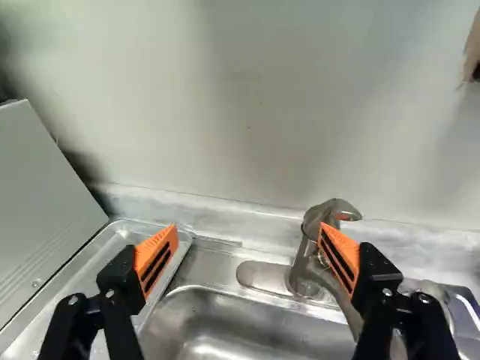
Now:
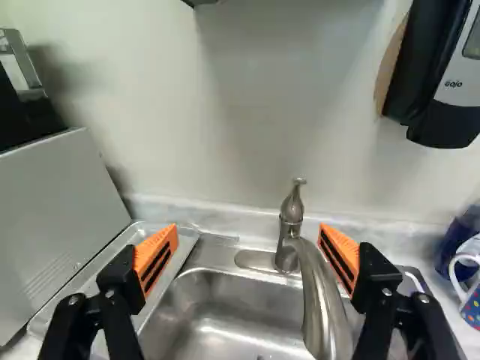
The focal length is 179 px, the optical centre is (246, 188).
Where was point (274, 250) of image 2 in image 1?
[287, 263]
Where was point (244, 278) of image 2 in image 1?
[248, 300]
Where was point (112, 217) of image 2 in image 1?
[82, 217]
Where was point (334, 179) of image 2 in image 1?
[378, 174]
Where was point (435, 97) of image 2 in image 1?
out of view
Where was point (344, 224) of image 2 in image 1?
[382, 233]
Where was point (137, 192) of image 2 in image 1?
[116, 184]
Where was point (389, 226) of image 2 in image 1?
[443, 237]
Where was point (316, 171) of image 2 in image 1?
[353, 162]
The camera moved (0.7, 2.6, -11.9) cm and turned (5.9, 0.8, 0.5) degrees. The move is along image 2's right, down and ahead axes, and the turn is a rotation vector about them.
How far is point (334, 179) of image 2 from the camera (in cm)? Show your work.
In image 1: (378, 174)
Lens distortion: small
Corrected for the turn = (378, 174) rotated by (-5.9, -0.8, -0.5) degrees = (374, 191)
Shift in x = 374 − 334 = 40 px
Pixels from centre = 374 − 246 = 128 px
Depth = (focal length × move right − pixels from centre × move ahead) / shift = (179 × 0.7 − 128 × (-11.9)) / 40 = (125.3 − (-1523.2)) / 40 = 1648.5 / 40 = 41.2 cm
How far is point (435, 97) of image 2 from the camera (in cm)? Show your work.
In image 1: out of view, so can't triangulate
Depth ≈ 23.3 cm
